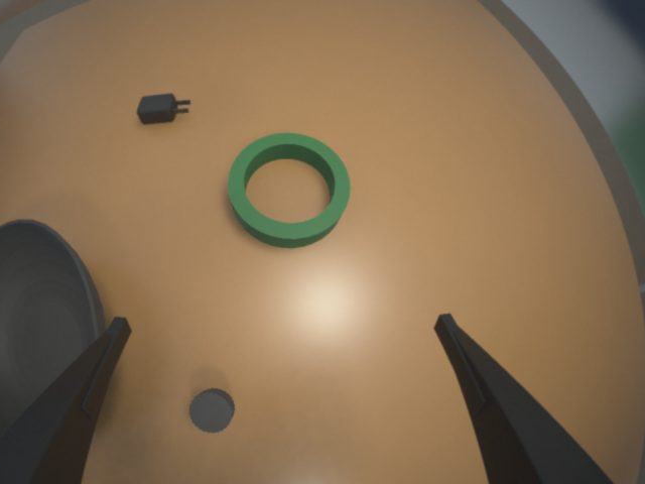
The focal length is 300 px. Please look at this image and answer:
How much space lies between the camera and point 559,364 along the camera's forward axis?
10.14 inches

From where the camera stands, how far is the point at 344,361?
0.224 metres

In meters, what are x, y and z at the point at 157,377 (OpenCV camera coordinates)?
(-0.127, 0.109, 0.193)

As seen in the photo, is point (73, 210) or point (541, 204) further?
point (541, 204)

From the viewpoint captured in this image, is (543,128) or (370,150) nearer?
(370,150)

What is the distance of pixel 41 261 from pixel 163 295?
126mm

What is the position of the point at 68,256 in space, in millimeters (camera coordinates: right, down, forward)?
(-200, 12, 175)

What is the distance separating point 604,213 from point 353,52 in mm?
501

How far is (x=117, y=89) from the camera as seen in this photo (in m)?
0.275

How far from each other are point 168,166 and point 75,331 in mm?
178

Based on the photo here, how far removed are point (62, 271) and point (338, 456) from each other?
280mm

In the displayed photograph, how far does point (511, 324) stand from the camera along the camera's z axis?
261mm

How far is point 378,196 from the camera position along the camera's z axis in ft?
0.913

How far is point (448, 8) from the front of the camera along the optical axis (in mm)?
488

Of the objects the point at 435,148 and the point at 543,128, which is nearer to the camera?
the point at 435,148

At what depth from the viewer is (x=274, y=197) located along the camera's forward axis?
0.852 feet

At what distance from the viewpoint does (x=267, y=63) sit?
31.9cm
